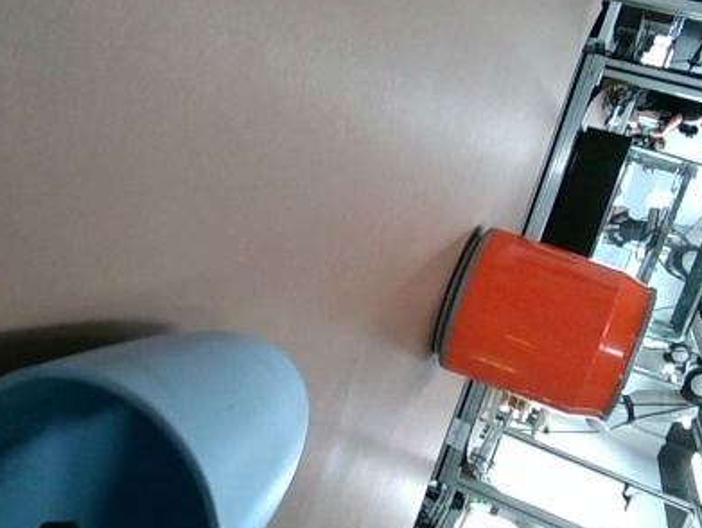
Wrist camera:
Input: please estimate depth for pixel 403,458
Output: 0.897 m
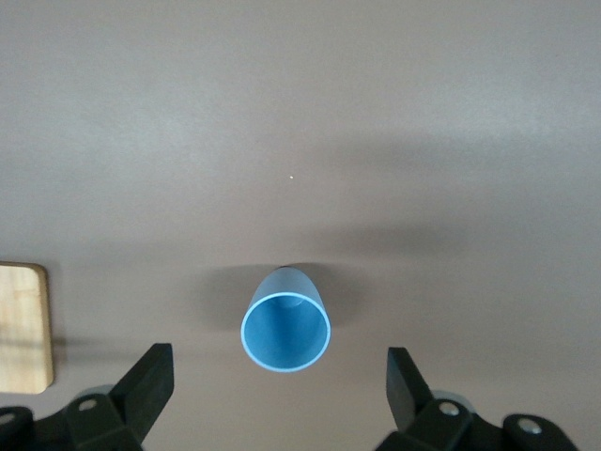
Input: please estimate depth for pixel 510,170
Output: 0.401 m
